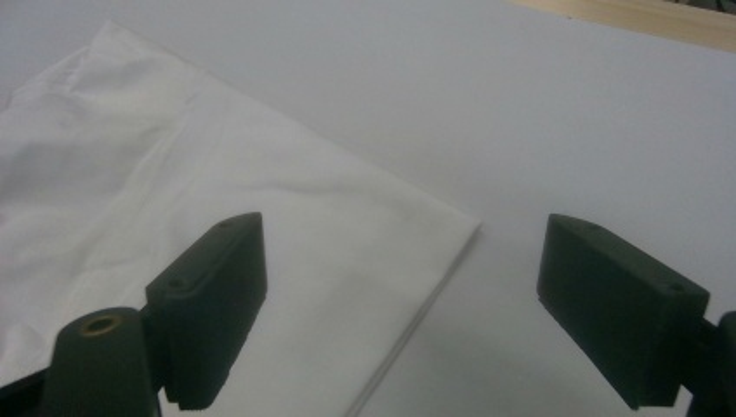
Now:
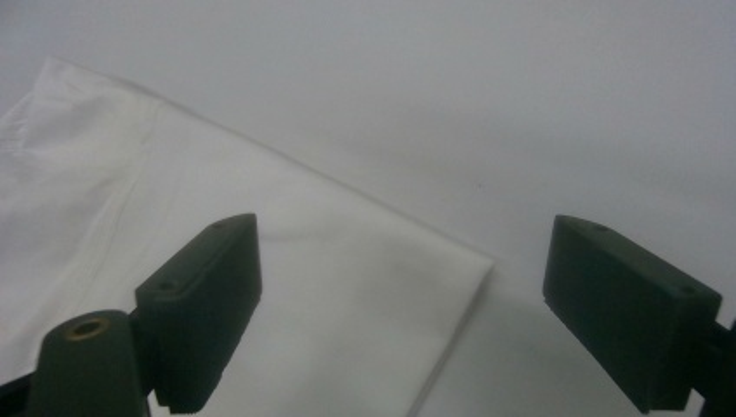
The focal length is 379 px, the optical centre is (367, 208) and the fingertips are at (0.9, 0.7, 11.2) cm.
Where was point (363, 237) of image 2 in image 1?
[372, 196]
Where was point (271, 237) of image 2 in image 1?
[291, 188]
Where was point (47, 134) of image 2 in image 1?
[98, 83]
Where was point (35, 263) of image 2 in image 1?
[84, 192]
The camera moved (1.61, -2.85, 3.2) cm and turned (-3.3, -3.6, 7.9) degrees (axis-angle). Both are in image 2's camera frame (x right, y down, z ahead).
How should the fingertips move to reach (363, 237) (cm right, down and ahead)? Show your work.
Same point in image 1: (372, 196)
Lens distortion: small
Without the rotation = (372, 196) rotated by (3.3, 3.6, -7.9) degrees = (393, 172)
Parallax in y = 172 − 237 = -65 px
Pixels from centre = 172 − 208 = -36 px
Depth = (focal length × move down − pixels from centre × move ahead) ÷ parallax = (379 × (-2.85) − (-36) × 3.2) ÷ (-65) = (-1080.15 − (-115.2)) ÷ (-65) = -964.95 ÷ (-65) = 14.8 cm
Right of the camera = (x − centre x) × depth ÷ focal length = (363 − 367) × 14.8 ÷ 379 = -0.2 cm
Down from the camera = (y − centre y) × depth ÷ focal length = (237 − 208) × 14.8 ÷ 379 = 1.1 cm
Offset = (right, down, depth) − fingertips = (-0.2, 1.1, 14.8) − (0.9, 0.7, 11.2) = (-1.1, 0.4, 3.6) cm
Between the fingers? no
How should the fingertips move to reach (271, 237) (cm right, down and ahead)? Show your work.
Same point in image 1: (291, 188)
Lens distortion: small
Without the rotation = (291, 188) rotated by (3.3, 3.6, -7.9) degrees = (312, 175)
Parallax in y = 175 − 237 = -62 px
Pixels from centre = 175 − 208 = -33 px
Depth = (focal length × move down − pixels from centre × move ahead) ÷ parallax = (379 × (-2.85) − (-33) × 3.2) ÷ (-62) = (-1080.15 − (-105.6)) ÷ (-62) = -974.55 ÷ (-62) = 15.7 cm
Right of the camera = (x − centre x) × depth ÷ focal length = (271 − 367) × 15.7 ÷ 379 = -4.0 cm
Down from the camera = (y − centre y) × depth ÷ focal length = (237 − 208) × 15.7 ÷ 379 = 1.2 cm
Offset = (right, down, depth) − fingertips = (-4.0, 1.2, 15.7) − (0.9, 0.7, 11.2) = (-4.9, 0.5, 4.5) cm
Between the fingers? no
